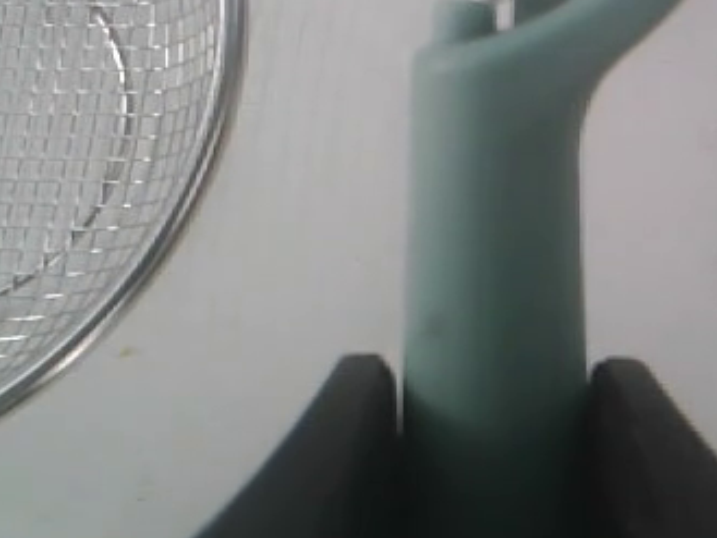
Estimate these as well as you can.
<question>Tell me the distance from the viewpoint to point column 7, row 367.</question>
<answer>289 mm</answer>
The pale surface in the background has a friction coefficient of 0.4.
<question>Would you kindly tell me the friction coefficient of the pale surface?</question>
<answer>It is 0.4.</answer>
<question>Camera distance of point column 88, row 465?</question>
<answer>288 mm</answer>
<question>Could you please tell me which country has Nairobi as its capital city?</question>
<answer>Nairobi is the capital city of Kenya.</answer>
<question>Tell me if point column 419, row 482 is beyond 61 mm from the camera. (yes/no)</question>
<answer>yes</answer>
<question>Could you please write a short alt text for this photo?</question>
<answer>A dark gripper holds a green handle-like object over a pale surface, with a round wire mesh item nearby.</answer>
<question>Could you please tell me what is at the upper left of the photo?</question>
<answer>It is part of a round wire mesh basket or strainer with a metal rim.</answer>
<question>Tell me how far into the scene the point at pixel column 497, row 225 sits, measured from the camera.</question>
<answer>103 mm</answer>
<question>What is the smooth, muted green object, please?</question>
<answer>It looks like the handle of a tool or utensil that splits at one end, though I can't tell exactly which kind.</answer>
